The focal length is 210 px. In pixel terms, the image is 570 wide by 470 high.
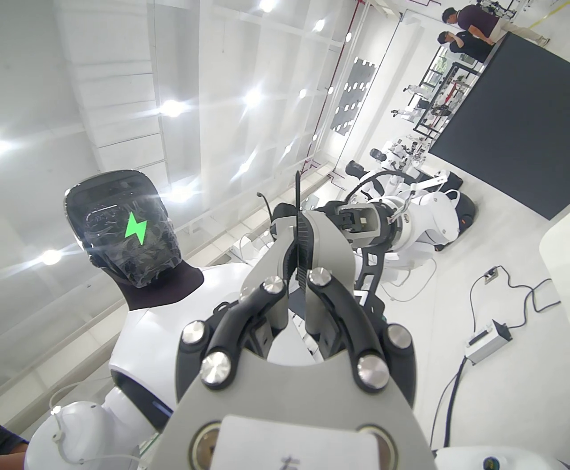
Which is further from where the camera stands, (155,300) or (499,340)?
(499,340)

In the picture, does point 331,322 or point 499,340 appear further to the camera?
point 499,340

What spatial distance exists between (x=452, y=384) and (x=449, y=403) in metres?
0.113

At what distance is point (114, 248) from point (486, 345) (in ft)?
5.631

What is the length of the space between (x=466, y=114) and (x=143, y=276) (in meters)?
1.734

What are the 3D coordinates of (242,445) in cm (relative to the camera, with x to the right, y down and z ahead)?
(-1.2, 4.9, 4.3)

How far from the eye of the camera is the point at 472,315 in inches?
58.56

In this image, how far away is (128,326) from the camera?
0.360 m

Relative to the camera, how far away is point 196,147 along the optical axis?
3.856 meters

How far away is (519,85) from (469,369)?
5.315 ft

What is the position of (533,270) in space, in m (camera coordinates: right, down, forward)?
(1.461, 0.291, 1.236)

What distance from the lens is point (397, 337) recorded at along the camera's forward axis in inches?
2.72

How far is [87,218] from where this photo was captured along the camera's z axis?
0.342 metres

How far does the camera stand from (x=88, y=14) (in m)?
2.120

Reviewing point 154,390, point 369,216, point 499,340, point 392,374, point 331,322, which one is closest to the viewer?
point 392,374

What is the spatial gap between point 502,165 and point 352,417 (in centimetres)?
171.2

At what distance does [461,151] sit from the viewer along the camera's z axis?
51.96 inches

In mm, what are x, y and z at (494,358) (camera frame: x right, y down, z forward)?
(1097, 752, 1107)

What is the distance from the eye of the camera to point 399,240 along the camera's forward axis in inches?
10.94

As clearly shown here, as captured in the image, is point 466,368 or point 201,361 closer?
point 201,361

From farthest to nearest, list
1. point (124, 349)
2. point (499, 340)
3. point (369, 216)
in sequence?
1. point (499, 340)
2. point (124, 349)
3. point (369, 216)

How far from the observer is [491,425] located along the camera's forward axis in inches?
33.98

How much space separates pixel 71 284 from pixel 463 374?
4.559 metres
